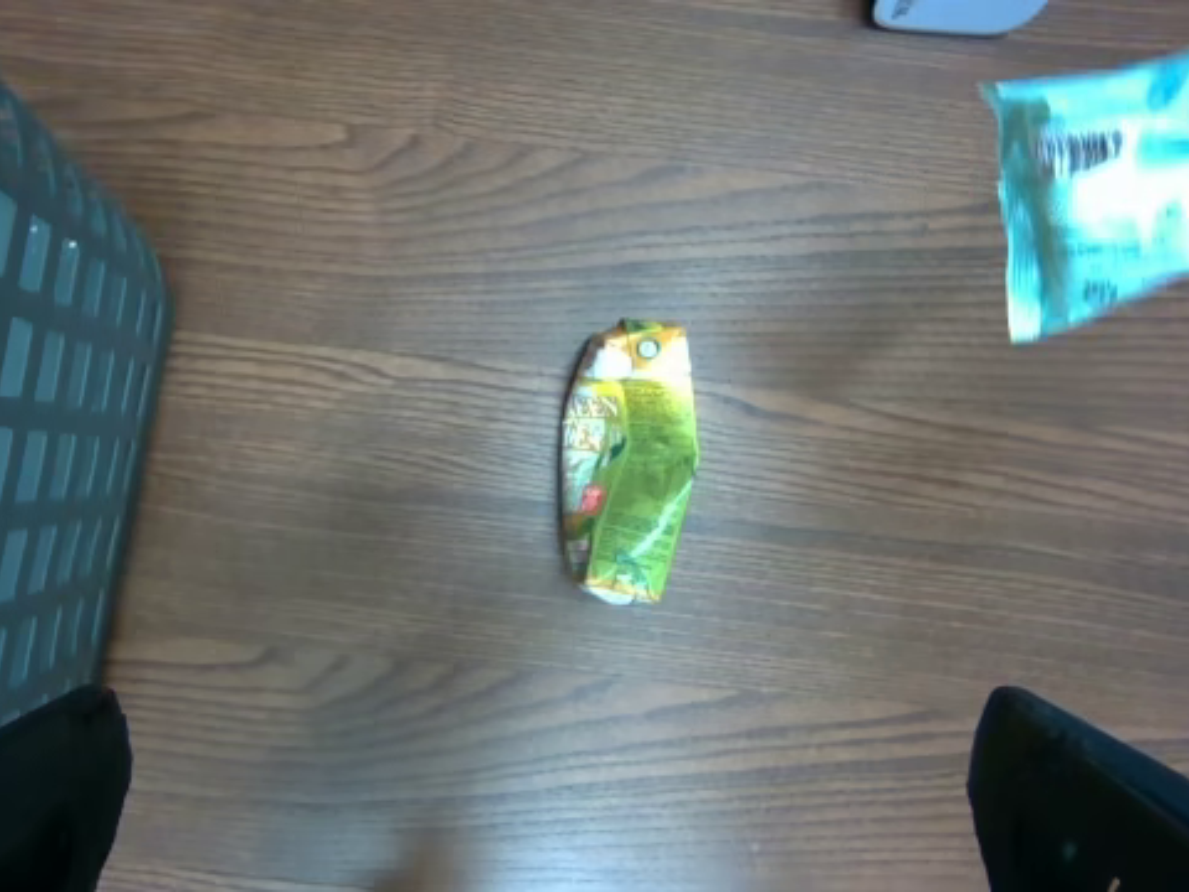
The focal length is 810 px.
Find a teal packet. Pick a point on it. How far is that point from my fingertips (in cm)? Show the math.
Where the fingertips would meet: pixel (527, 733), depth ≈ 9.5 cm
Teal packet: pixel (1162, 152), depth ≈ 22.6 cm
Forward = object depth − fingertip depth = 22.6 − 9.5 = 13.1 cm
Right of the fingertips ≈ 17.9 cm
Down from the fingertips ≈ -11.8 cm
Total distance = √(forward² + right² + down²) = √(13.1² + 17.9² + (-11.8)²) = 25.1 cm
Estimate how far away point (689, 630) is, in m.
0.433
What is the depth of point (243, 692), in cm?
42.6
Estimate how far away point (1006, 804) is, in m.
0.081
